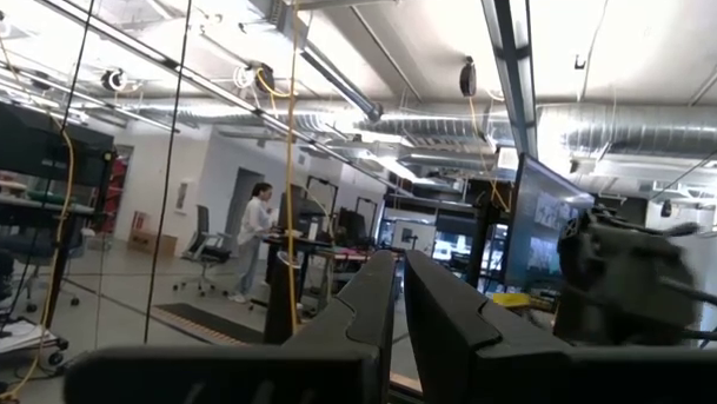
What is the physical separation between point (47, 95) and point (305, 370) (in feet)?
20.064

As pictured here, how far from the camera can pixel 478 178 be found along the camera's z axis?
5.130 meters

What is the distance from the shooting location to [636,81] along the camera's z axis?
3199 millimetres

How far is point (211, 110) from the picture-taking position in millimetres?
5443

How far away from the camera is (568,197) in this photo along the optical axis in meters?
1.408

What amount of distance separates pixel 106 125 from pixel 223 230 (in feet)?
7.979

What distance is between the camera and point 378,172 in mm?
5534

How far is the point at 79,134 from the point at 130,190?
12.396ft

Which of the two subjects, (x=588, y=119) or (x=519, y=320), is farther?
(x=588, y=119)

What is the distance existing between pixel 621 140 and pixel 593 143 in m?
0.222

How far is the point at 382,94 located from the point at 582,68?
2100 millimetres

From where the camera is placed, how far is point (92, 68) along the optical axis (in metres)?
4.953

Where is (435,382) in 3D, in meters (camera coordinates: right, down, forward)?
(0.016, 0.038, 0.080)

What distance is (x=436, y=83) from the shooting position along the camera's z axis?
4016mm

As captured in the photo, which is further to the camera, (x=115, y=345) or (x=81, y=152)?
(x=115, y=345)

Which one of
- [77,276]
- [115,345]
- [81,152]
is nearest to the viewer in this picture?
[81,152]

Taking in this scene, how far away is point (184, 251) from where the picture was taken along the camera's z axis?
570.6 centimetres

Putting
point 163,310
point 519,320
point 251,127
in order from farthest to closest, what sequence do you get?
point 251,127 → point 163,310 → point 519,320

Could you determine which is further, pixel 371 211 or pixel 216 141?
pixel 216 141

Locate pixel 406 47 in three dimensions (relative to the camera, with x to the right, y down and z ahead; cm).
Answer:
(44.7, -142.2, 352.5)

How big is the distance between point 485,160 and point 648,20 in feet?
8.324

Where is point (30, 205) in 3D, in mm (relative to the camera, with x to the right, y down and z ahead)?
(-1972, 22, 2299)

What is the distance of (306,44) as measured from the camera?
340.2 cm
